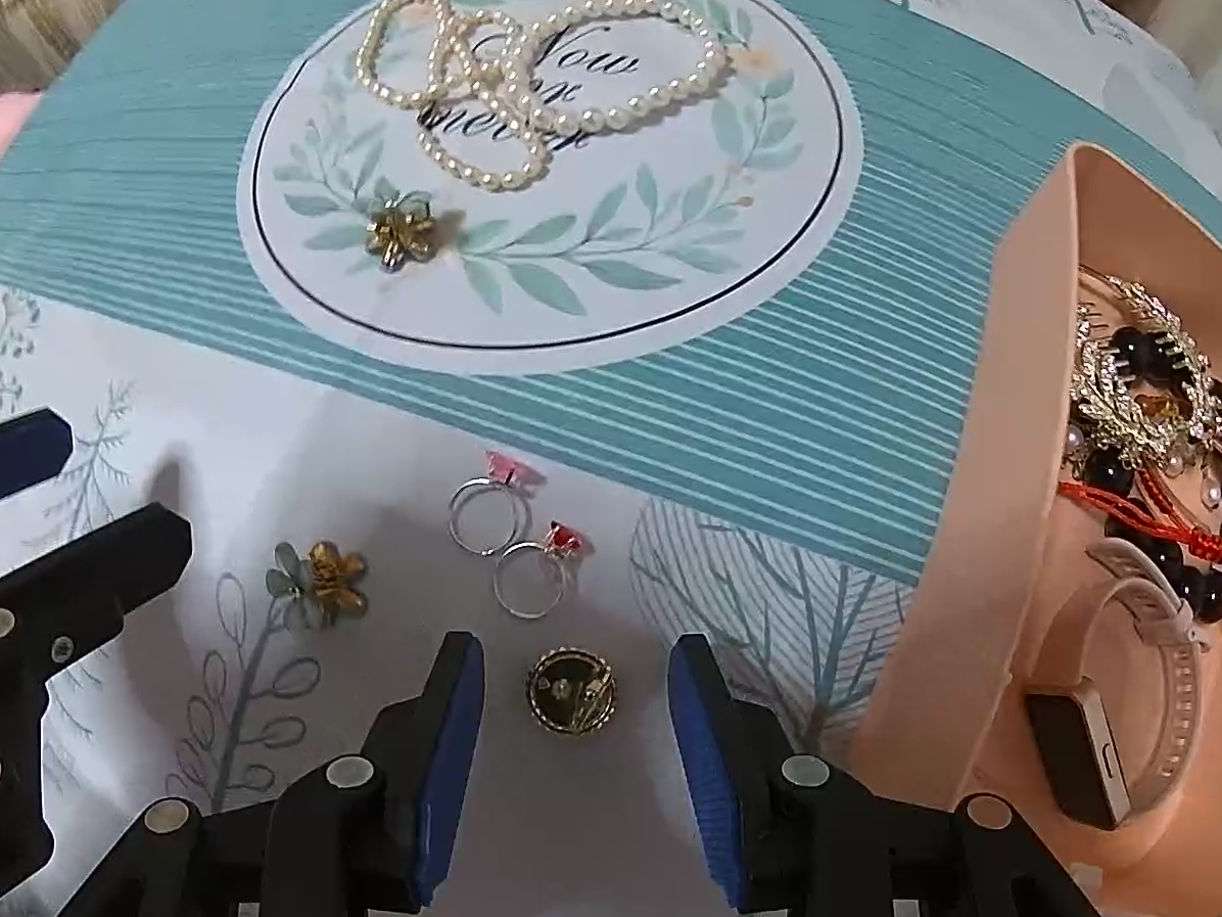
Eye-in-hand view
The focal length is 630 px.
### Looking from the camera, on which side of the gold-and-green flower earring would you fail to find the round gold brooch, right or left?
left

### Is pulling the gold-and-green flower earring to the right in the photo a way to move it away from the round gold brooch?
no

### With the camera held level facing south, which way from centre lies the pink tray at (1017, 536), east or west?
west

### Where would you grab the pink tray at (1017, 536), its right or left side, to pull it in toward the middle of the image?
left

